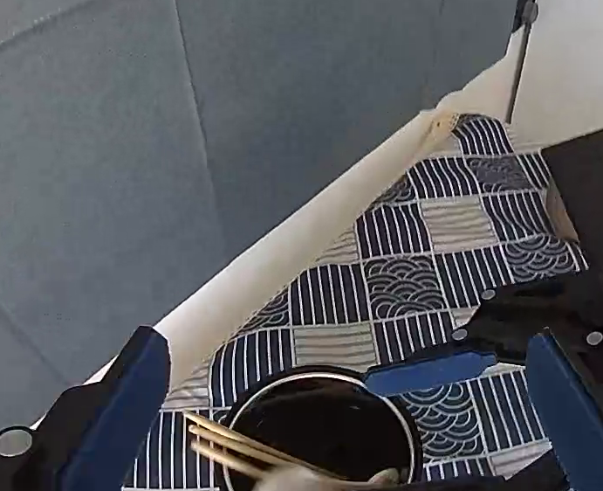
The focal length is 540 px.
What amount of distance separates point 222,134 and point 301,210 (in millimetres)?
179

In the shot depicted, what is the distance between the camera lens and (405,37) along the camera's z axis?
554 millimetres

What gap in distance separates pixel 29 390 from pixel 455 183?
499mm

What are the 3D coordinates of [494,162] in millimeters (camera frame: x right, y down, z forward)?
(240, -102, 634)

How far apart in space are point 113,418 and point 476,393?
0.407 meters

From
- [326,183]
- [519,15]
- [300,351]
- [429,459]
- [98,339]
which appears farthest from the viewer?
[519,15]

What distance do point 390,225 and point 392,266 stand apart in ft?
0.176

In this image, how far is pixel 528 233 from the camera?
552 mm

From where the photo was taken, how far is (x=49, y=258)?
355 millimetres

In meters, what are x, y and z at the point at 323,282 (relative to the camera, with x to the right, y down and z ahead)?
(0.021, 0.037, 0.532)

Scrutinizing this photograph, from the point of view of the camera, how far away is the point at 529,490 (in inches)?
6.16

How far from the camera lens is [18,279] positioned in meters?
0.341

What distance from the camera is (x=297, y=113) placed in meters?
0.486

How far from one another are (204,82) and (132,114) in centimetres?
6.4

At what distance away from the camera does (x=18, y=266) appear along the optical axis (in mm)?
336

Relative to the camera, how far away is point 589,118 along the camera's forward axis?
840 millimetres

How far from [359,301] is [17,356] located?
12.31 inches

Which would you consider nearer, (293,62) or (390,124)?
(293,62)

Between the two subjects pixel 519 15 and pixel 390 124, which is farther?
pixel 519 15

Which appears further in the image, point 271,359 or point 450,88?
point 450,88

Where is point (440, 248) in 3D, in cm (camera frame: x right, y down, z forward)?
(14.5, 0.4, 55.0)

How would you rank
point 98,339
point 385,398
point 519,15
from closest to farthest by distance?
point 385,398 → point 98,339 → point 519,15

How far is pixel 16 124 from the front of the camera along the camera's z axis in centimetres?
28.2
